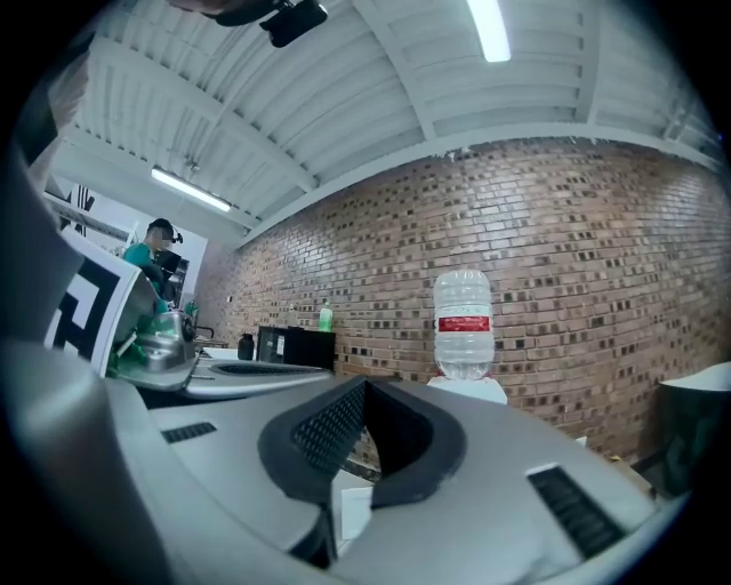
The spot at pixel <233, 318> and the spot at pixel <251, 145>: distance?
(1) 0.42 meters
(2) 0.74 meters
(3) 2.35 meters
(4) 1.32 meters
(3)

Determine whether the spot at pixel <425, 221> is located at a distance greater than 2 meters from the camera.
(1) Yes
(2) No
(2)

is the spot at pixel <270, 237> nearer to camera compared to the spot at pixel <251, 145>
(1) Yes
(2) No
(2)

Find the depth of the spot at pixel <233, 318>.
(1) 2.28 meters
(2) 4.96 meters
(1)

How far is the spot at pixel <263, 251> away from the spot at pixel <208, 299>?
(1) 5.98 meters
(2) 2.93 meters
(2)

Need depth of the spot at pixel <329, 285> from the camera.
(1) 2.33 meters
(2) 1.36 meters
(2)

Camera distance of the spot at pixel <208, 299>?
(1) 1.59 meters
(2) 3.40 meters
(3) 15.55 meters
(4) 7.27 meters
(2)

